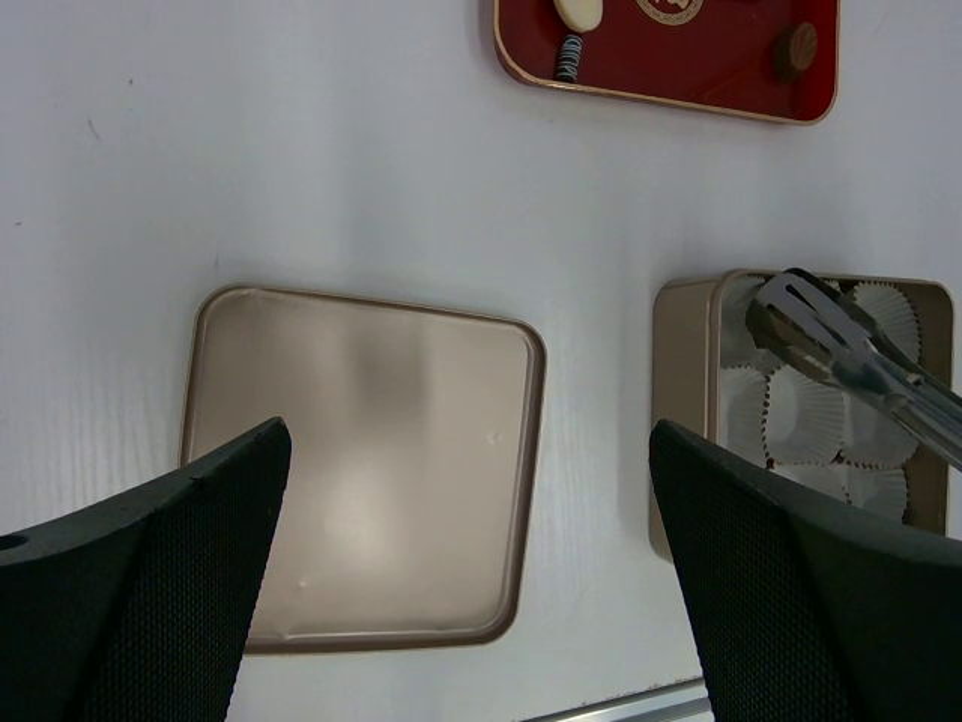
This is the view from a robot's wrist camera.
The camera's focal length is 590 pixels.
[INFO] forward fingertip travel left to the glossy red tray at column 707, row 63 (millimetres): 305
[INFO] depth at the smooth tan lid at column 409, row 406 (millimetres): 325
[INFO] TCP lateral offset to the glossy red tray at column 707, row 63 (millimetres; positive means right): 150
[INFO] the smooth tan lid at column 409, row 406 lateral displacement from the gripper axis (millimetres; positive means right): -36
